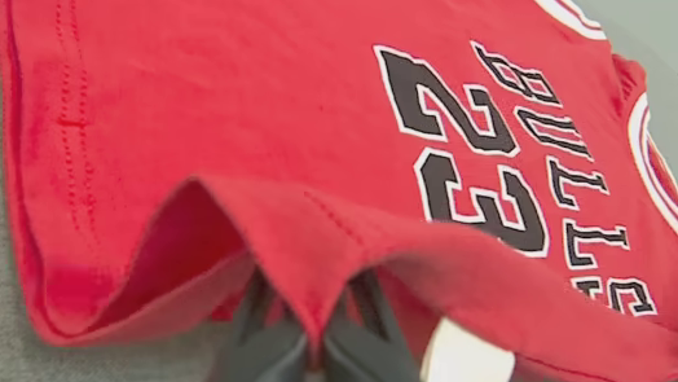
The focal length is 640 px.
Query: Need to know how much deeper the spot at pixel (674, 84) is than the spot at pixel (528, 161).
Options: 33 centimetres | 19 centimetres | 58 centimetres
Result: 33 centimetres
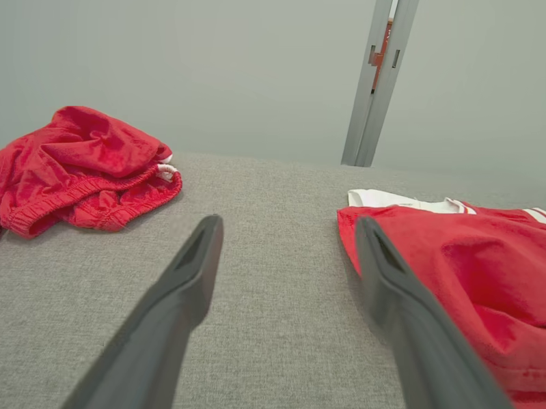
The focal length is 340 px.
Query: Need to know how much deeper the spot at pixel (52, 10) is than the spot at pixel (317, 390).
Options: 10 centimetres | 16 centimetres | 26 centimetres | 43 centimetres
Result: 43 centimetres
